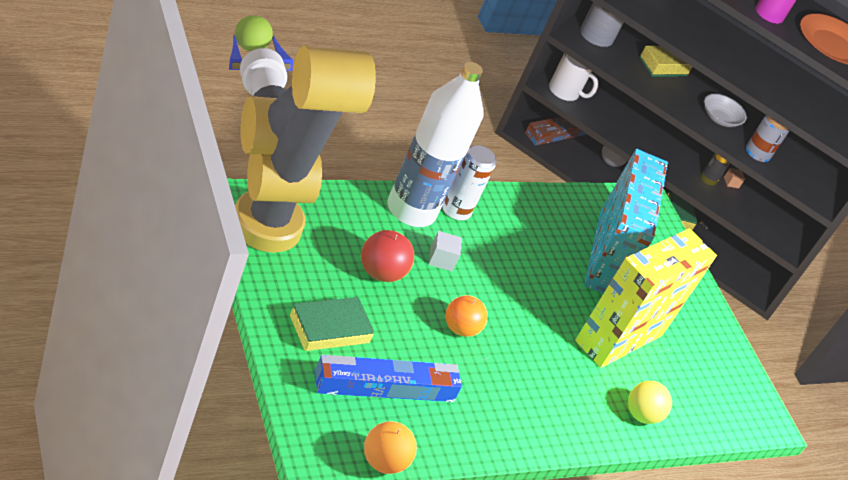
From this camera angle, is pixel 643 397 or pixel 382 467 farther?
pixel 643 397

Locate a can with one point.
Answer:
(469, 182)

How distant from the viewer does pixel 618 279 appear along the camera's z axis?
2.10 metres

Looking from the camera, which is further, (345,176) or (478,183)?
(345,176)

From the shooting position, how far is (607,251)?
224.6 cm

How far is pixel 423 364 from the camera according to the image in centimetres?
201.4

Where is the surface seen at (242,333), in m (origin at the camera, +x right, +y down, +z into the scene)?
(-0.269, 0.139, 2.019)

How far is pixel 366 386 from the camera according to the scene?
1.97 meters

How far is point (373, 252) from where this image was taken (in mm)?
2114

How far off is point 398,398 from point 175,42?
660 millimetres

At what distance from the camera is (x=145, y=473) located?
68.88 inches

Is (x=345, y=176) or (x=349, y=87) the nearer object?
(x=349, y=87)

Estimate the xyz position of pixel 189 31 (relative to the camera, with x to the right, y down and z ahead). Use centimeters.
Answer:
(-59.1, -52.5, 342.7)

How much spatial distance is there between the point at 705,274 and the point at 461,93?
0.62 m

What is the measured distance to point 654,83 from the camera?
330.4 centimetres

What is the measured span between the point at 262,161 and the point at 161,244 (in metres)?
0.39

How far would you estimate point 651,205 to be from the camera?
7.414 ft

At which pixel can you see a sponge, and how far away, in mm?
(331,323), 2029 mm

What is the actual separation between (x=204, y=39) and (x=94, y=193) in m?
1.47
